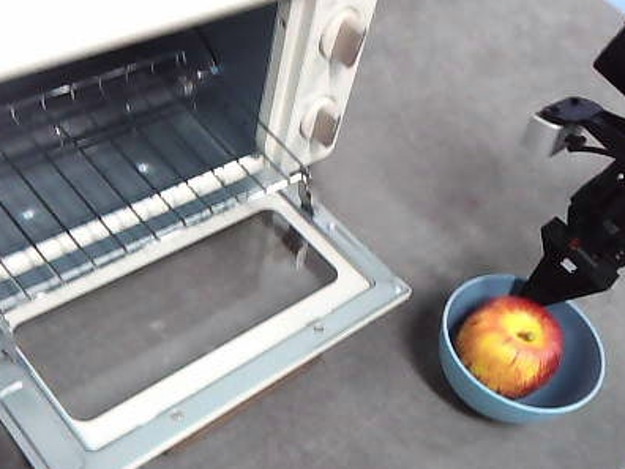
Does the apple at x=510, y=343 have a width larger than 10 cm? no
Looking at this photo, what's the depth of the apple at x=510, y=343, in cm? Approximately 50.4 cm.
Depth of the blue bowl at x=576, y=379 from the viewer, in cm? It's roughly 52.7 cm from the lens.
